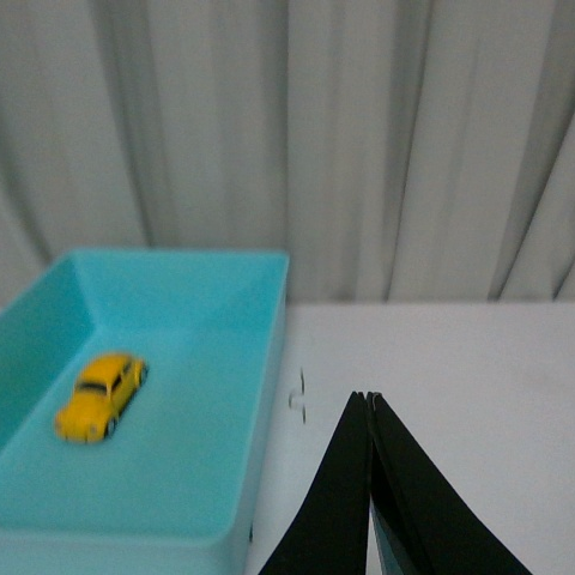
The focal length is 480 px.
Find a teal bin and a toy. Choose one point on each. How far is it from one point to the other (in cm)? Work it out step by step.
Teal bin: pixel (4, 473), depth: about 38.8 cm
Toy: pixel (110, 380), depth: about 42.4 cm
Offset across the image: about 10.2 cm
Depth offset = 42.4 - 38.8 = 3.6 cm
Total distance = sqrt(offset across the image^2 + depth offset^2) = sqrt(10.2^2 + 3.6^2) = 10.8 cm
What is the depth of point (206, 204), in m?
0.531
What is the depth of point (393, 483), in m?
0.073
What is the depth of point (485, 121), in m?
0.485
